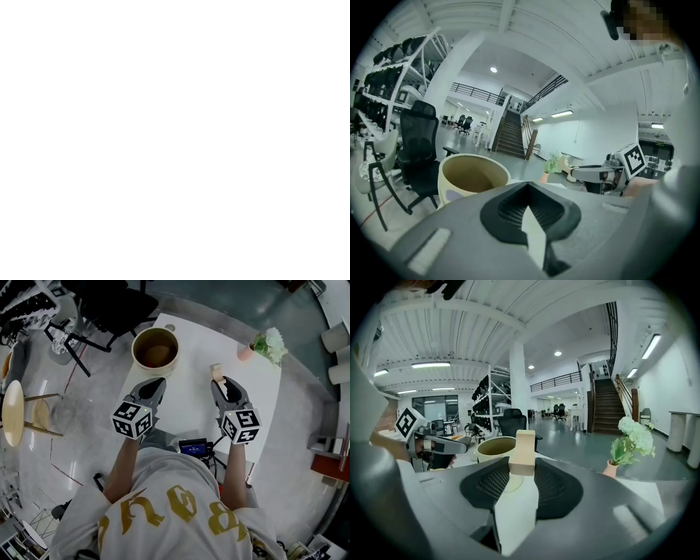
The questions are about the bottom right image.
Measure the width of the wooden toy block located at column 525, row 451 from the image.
0.1 ft.
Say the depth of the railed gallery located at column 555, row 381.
18.9 ft.
